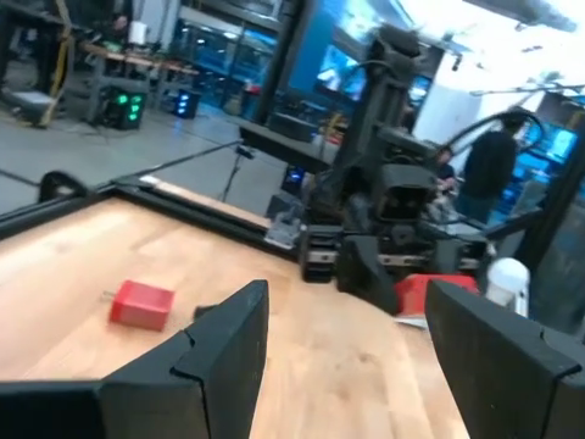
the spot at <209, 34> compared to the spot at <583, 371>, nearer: spot at <583, 371>
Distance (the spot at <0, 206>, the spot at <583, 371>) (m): 2.7
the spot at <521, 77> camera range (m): 4.4
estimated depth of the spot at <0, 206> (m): 2.2
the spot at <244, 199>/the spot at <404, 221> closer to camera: spot at <404, 221>
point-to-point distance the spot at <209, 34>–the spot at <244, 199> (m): 3.0
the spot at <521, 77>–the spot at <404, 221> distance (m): 5.0
